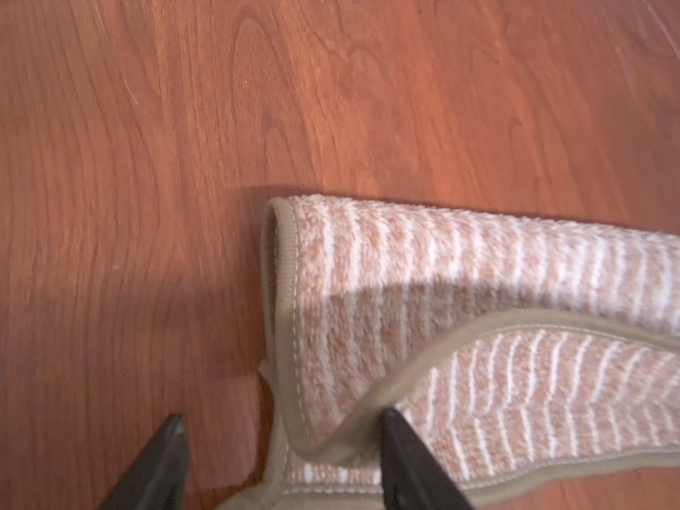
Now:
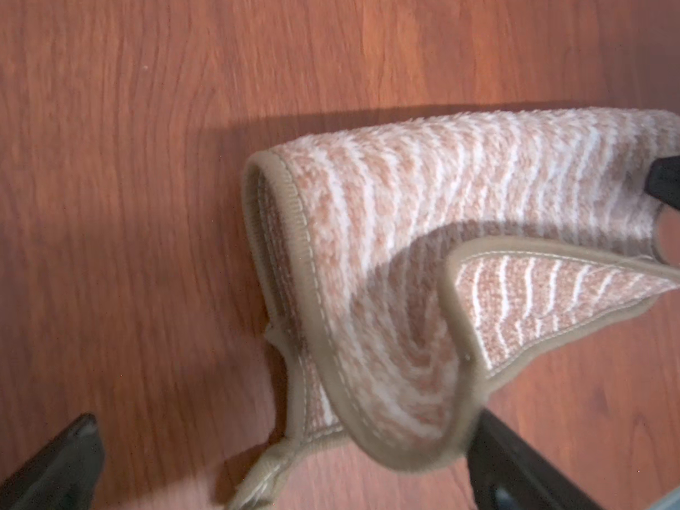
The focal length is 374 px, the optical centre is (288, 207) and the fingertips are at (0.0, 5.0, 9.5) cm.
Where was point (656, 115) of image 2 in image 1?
[663, 236]
